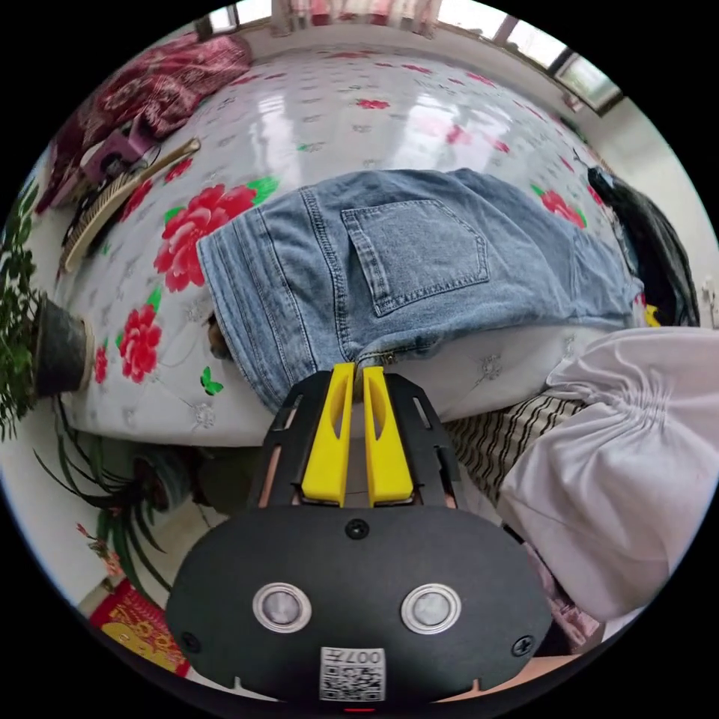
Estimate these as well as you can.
Where along the depth axis is the surface at <316, 256>, counting from the camera?
1: 15 cm
2: 9 cm
1

Where along the depth axis is the surface at <294, 547>, counting from the camera?
1: 6 cm
2: 4 cm
2

Where along the depth axis is the surface at <207, 261>, counting from the camera?
1: 13 cm
2: 9 cm
3: 6 cm
1

Where along the depth axis is the surface at <243, 326>, counting from the camera?
1: 7 cm
2: 22 cm
3: 15 cm
4: 10 cm
3

Where along the depth axis is the surface at <267, 210>, counting from the camera?
1: 14 cm
2: 27 cm
1

Where along the depth axis is the surface at <429, 461>, counting from the camera?
1: 2 cm
2: 7 cm
3: 3 cm
4: 1 cm
2

Compute the depth of the surface at <296, 421> in camera coordinates.
1: 36 cm
2: 17 cm
3: 8 cm
4: 4 cm
3

